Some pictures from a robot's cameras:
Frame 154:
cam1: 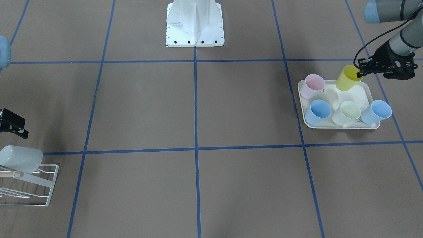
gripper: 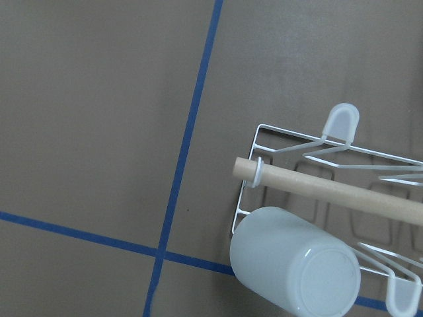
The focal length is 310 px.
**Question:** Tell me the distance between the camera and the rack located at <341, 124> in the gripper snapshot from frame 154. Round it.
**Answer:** 21 centimetres

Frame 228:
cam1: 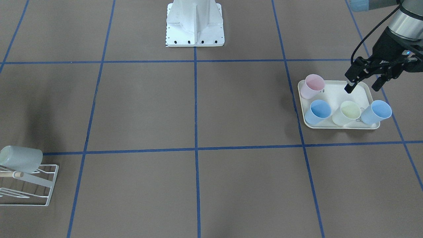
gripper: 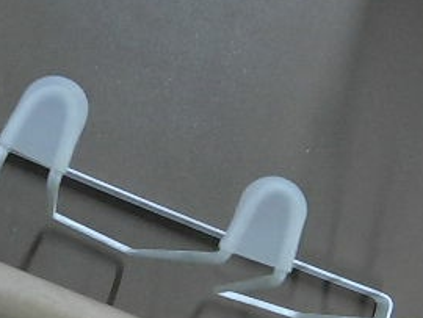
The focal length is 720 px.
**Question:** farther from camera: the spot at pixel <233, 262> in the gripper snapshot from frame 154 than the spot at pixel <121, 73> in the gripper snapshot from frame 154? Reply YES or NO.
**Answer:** NO

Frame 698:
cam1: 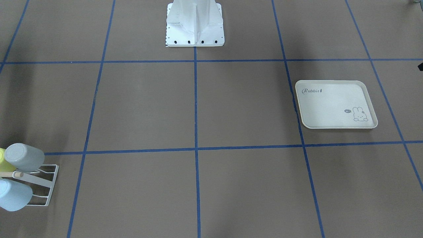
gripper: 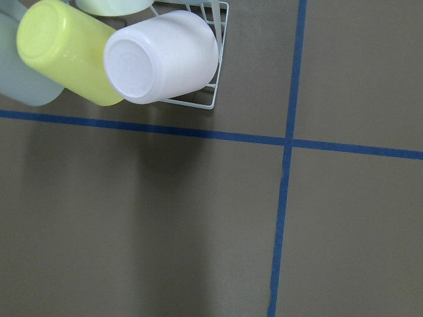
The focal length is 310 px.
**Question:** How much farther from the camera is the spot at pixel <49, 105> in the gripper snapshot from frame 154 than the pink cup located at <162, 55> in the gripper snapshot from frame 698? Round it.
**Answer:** 17 centimetres

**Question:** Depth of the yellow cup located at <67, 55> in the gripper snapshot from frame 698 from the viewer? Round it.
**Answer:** 23 centimetres

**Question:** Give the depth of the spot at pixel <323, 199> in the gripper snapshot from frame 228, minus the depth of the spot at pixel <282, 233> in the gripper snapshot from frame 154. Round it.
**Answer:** 16 centimetres

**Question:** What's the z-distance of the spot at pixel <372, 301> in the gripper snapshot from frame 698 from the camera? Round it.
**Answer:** 36 centimetres

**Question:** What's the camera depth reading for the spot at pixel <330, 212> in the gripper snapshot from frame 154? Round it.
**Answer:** 35 centimetres

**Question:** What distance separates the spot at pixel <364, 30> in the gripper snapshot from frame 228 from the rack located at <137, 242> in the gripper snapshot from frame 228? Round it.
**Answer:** 17 centimetres

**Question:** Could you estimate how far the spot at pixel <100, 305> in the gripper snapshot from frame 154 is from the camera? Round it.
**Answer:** 36 centimetres

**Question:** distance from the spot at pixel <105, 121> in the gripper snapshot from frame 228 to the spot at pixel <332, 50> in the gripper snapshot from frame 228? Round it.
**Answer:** 13 centimetres

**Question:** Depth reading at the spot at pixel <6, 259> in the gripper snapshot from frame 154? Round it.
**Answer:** 38 centimetres

